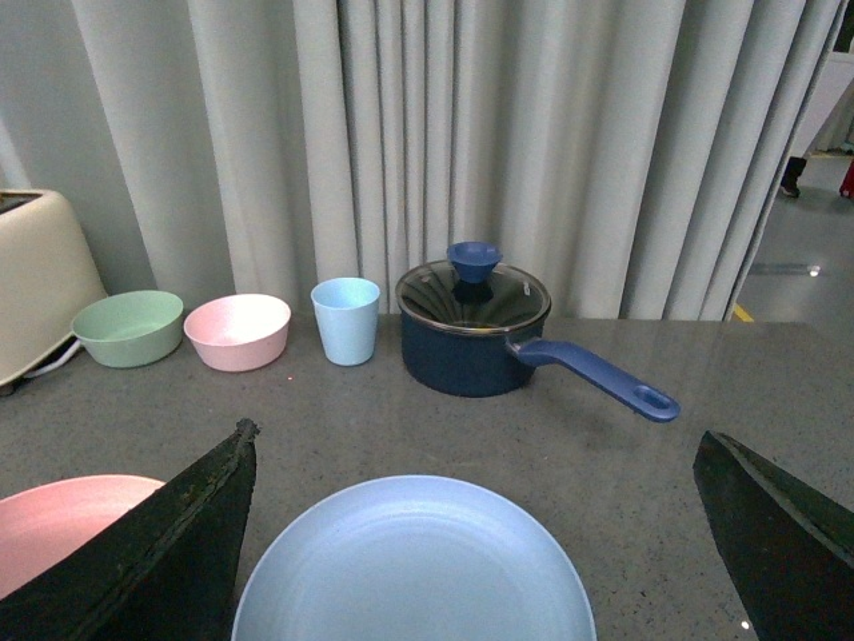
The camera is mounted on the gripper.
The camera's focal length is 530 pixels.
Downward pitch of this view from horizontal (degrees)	28 degrees
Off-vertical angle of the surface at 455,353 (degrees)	7 degrees
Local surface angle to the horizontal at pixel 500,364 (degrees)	82 degrees
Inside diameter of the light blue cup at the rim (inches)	3.1 in
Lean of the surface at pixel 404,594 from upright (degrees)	89 degrees
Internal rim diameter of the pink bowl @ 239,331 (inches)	4.1 in
